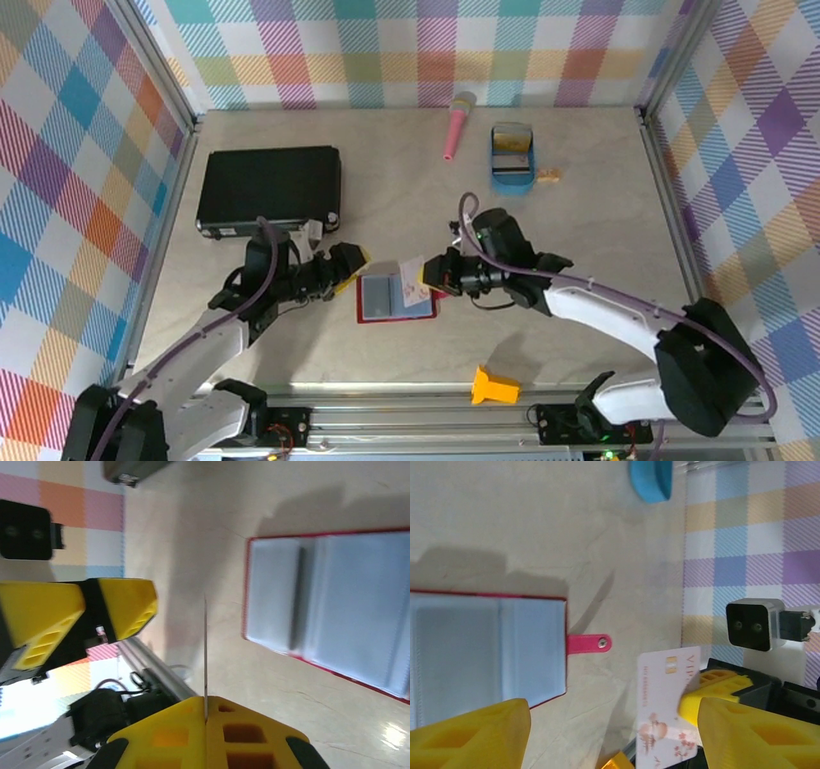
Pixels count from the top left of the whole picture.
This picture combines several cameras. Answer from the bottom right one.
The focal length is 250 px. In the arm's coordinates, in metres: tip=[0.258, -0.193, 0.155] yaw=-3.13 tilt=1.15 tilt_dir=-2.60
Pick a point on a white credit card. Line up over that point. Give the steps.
White credit card: at (665, 704)
Going straight down, the gripper lands at: (430, 678)
Offset right in the picture ~ 0.088 m
Offset up in the picture ~ -0.024 m
Picture right, in the arm's axes = (cos(yaw), sin(yaw)) = (cos(-3.13), sin(-3.13)) = (-1.000, -0.012)
Picture up, in the arm's axes = (-sin(yaw), cos(yaw)) = (0.012, -1.000)
Move = offset right * picture right + offset up * picture up = 0.088 * (-1.000, -0.012) + (-0.024) * (0.012, -1.000) = (-0.088, 0.023) m
Target = tip + move = (0.258, -0.193) + (-0.088, 0.023) = (0.170, -0.170) m
Length of the move = sqrt((-0.088)**2 + 0.023**2) = 0.091 m
Lined up before the move (within 0.02 m)? 0.091 >= 0.02, so no
